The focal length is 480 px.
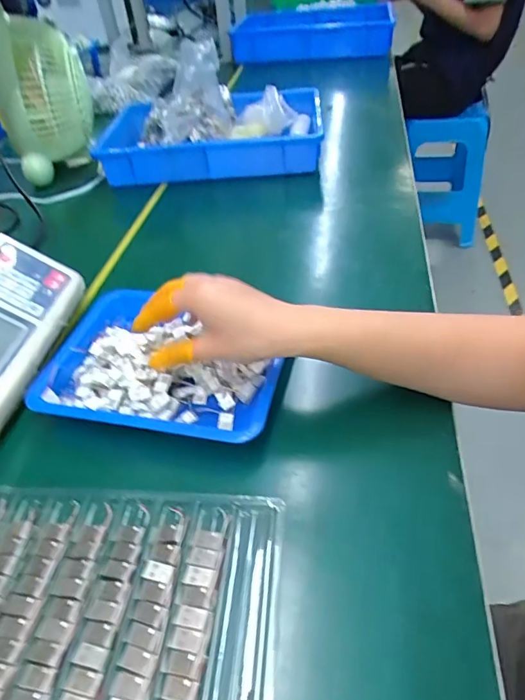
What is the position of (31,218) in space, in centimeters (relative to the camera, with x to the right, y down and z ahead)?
(-36.7, -20.8, 76.0)

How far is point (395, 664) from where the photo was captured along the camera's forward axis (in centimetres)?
27.6

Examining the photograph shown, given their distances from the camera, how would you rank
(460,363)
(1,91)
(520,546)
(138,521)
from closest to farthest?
1. (138,521)
2. (460,363)
3. (1,91)
4. (520,546)

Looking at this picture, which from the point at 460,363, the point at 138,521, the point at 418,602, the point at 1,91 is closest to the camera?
the point at 418,602

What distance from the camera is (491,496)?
1164mm

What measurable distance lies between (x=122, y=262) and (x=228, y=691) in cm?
67.4

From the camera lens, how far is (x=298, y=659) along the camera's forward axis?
280 millimetres

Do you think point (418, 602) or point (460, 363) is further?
point (460, 363)

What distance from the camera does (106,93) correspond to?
3.488 feet

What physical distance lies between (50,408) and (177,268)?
0.46 meters

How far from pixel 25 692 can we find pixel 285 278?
68.0 centimetres

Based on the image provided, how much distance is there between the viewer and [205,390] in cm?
42.8

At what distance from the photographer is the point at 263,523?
1.102 ft

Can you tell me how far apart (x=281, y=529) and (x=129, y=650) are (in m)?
0.12

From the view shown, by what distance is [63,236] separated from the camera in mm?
887

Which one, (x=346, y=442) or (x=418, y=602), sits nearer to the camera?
(x=418, y=602)

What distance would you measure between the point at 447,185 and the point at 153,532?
7.069ft

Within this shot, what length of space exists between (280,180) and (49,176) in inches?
15.47

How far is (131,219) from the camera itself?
2.858ft

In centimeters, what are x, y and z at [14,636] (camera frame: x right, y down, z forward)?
(-15.3, 17.6, 29.5)

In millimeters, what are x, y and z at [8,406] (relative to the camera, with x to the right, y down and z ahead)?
(-222, 50, 417)

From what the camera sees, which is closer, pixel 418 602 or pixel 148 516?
pixel 418 602

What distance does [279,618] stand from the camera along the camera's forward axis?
0.967ft
